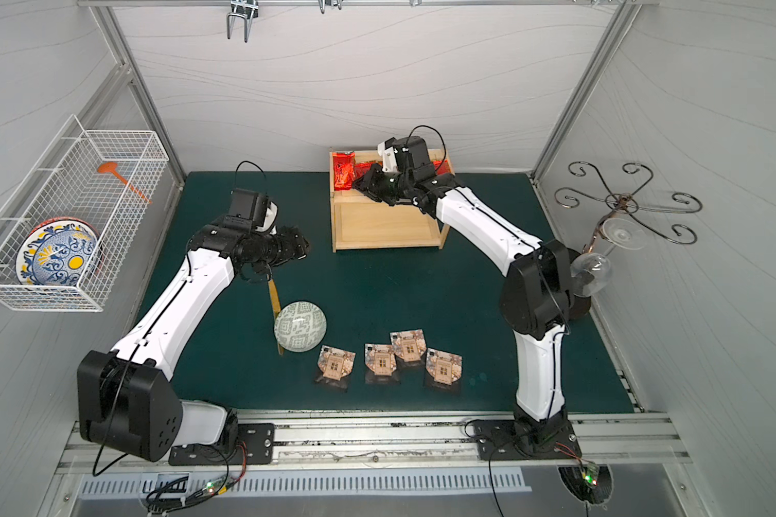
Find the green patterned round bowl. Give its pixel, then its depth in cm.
(300, 325), 90.2 cm
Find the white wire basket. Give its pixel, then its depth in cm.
(72, 230), 62.4 cm
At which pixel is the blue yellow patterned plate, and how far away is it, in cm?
(65, 250), 63.6 cm
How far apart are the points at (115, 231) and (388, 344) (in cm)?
61.4
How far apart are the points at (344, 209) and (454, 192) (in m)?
0.488
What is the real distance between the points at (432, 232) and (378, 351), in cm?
37.0
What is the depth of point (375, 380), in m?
0.832
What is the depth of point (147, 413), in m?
0.401
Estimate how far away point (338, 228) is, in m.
1.082
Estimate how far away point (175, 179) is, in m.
1.239
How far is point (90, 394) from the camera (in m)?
0.410
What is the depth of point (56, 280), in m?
0.614
